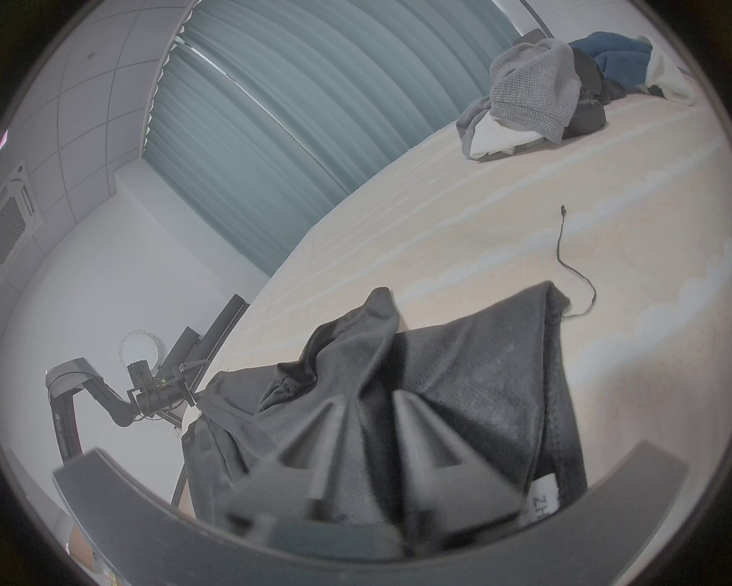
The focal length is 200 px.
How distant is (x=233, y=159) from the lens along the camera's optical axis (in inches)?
54.48

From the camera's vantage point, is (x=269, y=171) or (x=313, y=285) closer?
(x=313, y=285)

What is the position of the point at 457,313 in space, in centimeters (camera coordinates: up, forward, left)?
(-1.2, 10.7, -5.3)

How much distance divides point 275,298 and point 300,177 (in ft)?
4.478

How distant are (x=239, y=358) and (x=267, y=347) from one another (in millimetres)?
195

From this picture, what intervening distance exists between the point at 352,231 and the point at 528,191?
1.147 ft

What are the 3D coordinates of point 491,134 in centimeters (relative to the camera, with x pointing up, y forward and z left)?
(19.3, 17.4, -15.3)

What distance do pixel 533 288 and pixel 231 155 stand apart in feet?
7.225

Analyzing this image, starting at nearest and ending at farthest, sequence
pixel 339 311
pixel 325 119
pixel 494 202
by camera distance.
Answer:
pixel 494 202 → pixel 339 311 → pixel 325 119

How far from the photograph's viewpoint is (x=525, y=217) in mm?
112

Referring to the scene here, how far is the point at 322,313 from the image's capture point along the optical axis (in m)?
0.240

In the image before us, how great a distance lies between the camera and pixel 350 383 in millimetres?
109

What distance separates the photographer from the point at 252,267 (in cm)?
229.8

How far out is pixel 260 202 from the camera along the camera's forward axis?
171.4cm

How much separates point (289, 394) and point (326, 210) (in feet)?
5.707

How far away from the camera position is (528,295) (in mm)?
74

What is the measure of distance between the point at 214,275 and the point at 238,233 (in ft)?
1.845

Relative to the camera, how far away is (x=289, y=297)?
0.442 m

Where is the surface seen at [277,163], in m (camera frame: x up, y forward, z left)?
(1.093, 1.410, 0.746)

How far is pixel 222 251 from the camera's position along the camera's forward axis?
6.700 feet

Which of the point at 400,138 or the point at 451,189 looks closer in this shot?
the point at 451,189

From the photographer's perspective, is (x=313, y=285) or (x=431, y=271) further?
(x=313, y=285)

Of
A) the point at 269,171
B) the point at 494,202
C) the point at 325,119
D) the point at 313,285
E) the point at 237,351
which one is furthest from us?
the point at 269,171
